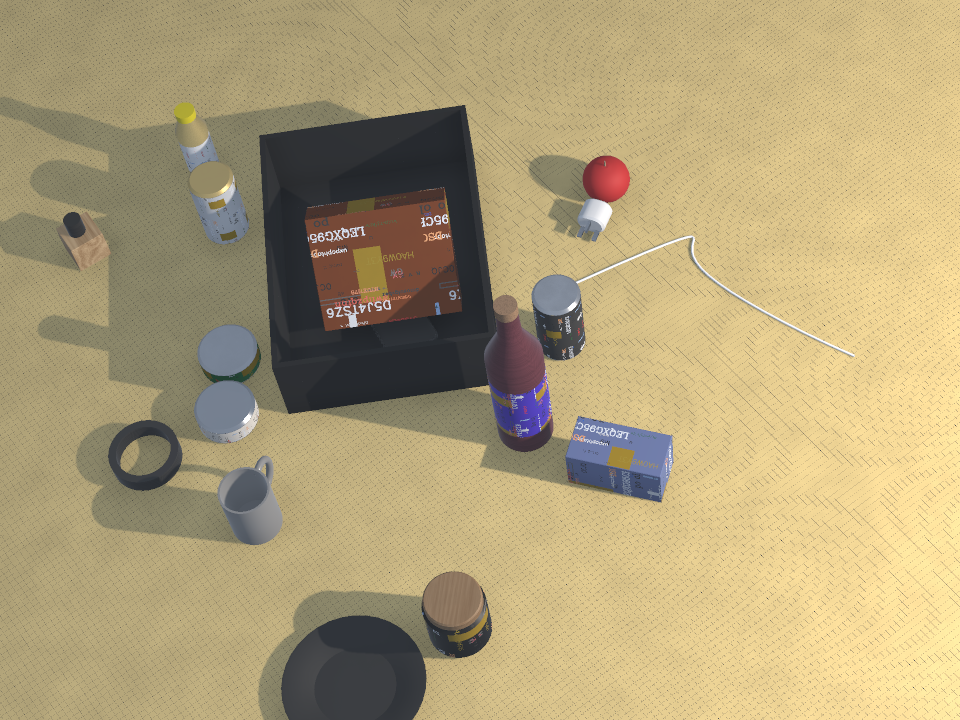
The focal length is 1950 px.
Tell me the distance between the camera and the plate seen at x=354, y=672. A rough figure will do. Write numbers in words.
Two hundred forty-eight centimetres.

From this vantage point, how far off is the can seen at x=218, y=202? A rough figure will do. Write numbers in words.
Two hundred seventy-eight centimetres.

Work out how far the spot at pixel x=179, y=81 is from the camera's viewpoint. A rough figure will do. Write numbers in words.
Three hundred four centimetres.

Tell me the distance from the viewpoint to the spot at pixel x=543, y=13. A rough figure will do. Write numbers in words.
Three hundred four centimetres.

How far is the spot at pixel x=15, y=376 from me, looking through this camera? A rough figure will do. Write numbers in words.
Two hundred seventy-eight centimetres.

